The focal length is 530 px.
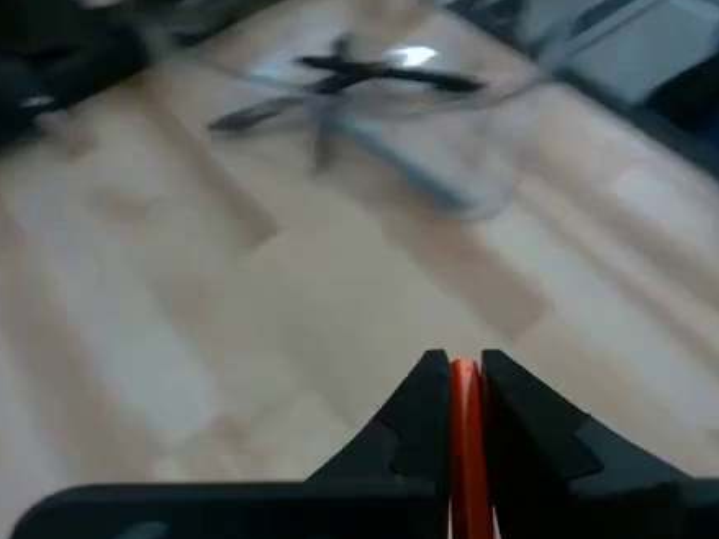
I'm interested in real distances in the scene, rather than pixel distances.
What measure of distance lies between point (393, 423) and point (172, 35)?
489mm

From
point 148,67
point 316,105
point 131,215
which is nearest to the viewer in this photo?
point 131,215

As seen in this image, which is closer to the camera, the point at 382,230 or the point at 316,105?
the point at 382,230

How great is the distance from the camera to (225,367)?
0.31 m

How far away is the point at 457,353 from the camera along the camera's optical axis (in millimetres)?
292

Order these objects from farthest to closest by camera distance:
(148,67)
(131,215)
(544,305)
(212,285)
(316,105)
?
1. (148,67)
2. (316,105)
3. (131,215)
4. (212,285)
5. (544,305)

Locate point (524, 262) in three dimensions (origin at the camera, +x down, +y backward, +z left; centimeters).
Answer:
(-0.4, -31.6, -10.1)

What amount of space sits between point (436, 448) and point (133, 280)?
0.32 meters

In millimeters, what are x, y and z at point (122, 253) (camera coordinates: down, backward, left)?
(-10, -364, 155)

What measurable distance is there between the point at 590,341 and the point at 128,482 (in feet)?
0.84

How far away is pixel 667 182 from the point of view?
333 millimetres

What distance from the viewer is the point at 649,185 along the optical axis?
334 mm

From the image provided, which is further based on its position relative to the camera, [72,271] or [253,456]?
[72,271]

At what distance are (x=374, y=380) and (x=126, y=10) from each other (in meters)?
0.40

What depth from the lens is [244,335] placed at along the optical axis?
31.8 centimetres

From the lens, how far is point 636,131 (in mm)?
360

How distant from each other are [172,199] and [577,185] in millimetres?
278

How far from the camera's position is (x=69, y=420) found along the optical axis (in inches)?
11.99

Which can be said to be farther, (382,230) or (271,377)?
(382,230)

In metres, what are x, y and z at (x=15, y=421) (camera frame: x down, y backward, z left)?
(0.085, -0.309, 0.189)

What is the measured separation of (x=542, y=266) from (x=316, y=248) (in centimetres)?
14.2

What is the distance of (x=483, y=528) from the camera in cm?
7.8

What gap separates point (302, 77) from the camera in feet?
1.42
